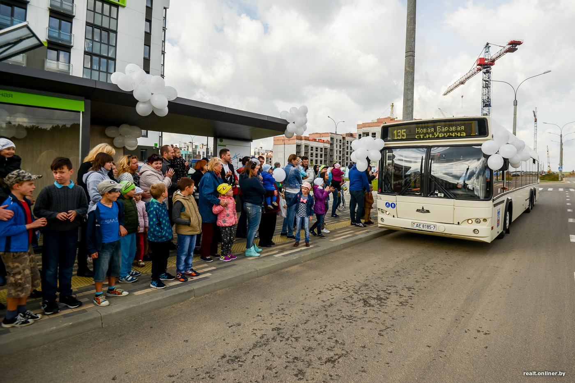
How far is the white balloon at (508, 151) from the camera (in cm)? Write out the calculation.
Edge pixels: (498, 151), (517, 151)
Physical size ~ 37.3 cm
Size in pixels = 517 - 498 = 19 px
Focal length ~ 330 px
Depth = focal length * physical size / size in pixels = 330 * 37.3 / 19 = 647.8 cm
